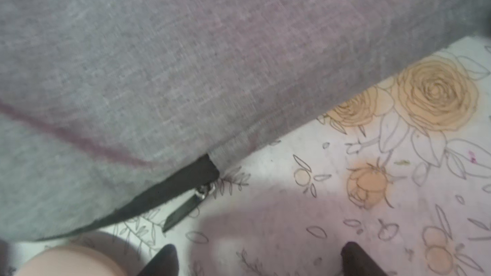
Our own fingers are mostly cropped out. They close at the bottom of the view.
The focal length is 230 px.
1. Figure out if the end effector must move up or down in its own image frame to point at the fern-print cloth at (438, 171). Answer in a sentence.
It has to go up to point at the fern-print cloth at (438, 171).
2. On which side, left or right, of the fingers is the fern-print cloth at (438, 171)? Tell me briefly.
That's right.
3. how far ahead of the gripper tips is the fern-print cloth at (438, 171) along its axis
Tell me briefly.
About 0.024 m.
